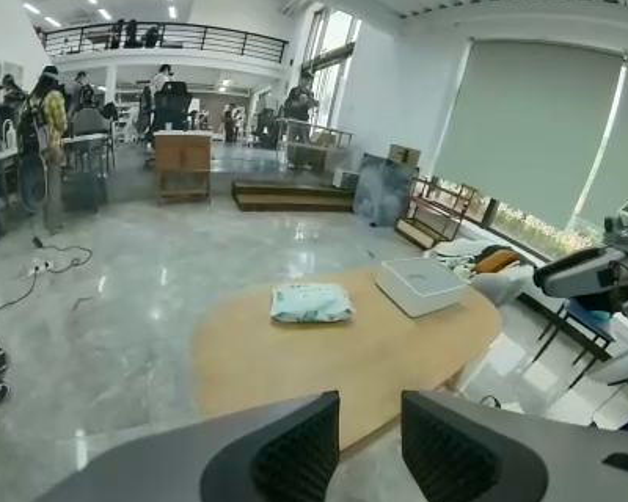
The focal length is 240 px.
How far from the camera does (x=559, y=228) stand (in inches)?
57.62

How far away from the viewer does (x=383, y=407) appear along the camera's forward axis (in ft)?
1.289

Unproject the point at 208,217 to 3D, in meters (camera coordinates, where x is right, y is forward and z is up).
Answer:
(-1.074, 2.418, 0.349)

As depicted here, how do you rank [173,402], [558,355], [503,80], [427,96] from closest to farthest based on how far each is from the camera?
[173,402] < [558,355] < [503,80] < [427,96]

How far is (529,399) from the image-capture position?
0.782 m

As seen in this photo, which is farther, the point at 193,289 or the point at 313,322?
the point at 193,289

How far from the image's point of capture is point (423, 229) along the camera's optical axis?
2.550 m

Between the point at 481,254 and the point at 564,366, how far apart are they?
45.74 inches

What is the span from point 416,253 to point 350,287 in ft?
5.967

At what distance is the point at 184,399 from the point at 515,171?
3030mm

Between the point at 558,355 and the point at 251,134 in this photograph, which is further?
the point at 251,134

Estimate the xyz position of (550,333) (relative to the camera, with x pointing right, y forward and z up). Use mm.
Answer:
(1921, 1277, -648)

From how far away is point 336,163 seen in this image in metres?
4.233

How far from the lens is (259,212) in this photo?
2.718 meters

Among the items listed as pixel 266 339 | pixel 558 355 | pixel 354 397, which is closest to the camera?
pixel 354 397

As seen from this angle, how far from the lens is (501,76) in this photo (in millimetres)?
1752

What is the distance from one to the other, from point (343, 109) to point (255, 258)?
12.358 feet

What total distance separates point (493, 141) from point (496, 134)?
0.300 feet

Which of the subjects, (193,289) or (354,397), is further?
(193,289)

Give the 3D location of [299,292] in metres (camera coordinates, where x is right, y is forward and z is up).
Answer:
(-0.041, 0.624, -0.108)

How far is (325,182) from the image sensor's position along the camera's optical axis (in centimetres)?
362.9

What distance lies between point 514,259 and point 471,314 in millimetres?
1259

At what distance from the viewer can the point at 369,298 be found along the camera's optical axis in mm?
721
